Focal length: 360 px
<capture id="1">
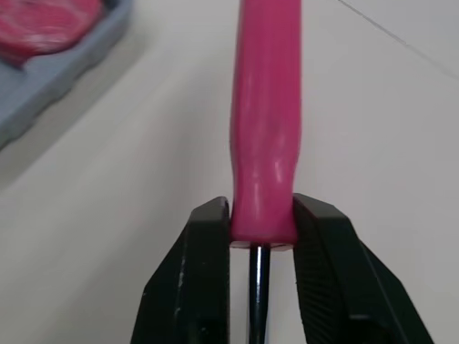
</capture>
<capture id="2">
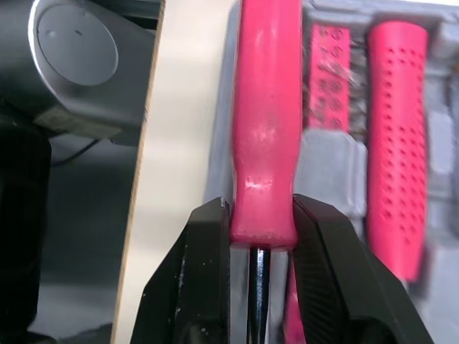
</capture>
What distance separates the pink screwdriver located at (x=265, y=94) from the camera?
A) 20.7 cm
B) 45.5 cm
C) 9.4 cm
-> C
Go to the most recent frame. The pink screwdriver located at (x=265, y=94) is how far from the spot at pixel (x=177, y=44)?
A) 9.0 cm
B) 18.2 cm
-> A
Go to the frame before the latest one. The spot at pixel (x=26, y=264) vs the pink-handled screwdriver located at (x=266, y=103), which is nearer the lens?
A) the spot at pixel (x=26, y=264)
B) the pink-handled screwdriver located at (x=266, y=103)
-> B
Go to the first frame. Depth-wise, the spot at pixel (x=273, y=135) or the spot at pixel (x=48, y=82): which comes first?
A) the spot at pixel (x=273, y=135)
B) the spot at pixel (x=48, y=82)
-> A
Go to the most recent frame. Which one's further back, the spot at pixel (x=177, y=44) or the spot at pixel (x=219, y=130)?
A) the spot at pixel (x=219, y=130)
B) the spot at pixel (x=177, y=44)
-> B
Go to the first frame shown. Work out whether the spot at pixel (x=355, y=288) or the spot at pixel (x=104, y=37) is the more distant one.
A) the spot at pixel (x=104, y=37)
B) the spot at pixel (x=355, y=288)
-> A
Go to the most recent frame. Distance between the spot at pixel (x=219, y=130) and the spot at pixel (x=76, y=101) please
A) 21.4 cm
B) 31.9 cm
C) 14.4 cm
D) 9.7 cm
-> C
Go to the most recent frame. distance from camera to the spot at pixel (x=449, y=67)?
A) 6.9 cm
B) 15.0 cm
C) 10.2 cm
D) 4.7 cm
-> B
